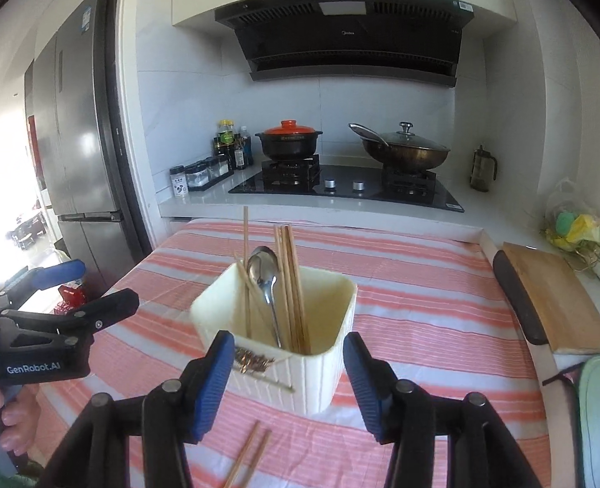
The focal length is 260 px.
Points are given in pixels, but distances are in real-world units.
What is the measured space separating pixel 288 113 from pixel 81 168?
38.54 inches

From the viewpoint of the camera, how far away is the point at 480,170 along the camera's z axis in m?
0.87

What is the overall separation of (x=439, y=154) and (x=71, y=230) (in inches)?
69.50

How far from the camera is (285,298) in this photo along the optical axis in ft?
1.00

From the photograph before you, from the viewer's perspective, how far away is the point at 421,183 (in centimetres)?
78.0

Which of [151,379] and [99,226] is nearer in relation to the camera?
[151,379]

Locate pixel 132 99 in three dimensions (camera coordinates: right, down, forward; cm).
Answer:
(-52.5, -48.3, 59.7)

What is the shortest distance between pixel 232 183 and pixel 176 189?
0.724ft

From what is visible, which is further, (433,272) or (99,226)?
(99,226)

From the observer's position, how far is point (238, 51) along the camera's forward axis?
3.259 ft

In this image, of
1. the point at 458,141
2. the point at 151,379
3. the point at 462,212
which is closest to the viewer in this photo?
the point at 151,379

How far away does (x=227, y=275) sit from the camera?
1.026 feet

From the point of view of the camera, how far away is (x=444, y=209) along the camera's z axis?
26.33 inches

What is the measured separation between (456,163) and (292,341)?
113.4cm

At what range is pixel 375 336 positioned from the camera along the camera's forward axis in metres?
0.36

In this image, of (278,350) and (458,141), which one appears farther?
(458,141)

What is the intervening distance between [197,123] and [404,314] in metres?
1.06

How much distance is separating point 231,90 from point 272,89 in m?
0.22

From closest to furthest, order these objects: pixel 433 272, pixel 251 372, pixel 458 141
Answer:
pixel 251 372
pixel 433 272
pixel 458 141

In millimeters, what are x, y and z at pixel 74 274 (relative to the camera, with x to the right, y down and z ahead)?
(-210, 23, 169)

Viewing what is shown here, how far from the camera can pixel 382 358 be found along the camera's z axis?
12.62 inches

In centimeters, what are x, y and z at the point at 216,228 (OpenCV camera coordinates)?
(-23.9, -4.6, 71.0)

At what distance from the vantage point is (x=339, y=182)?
873 millimetres
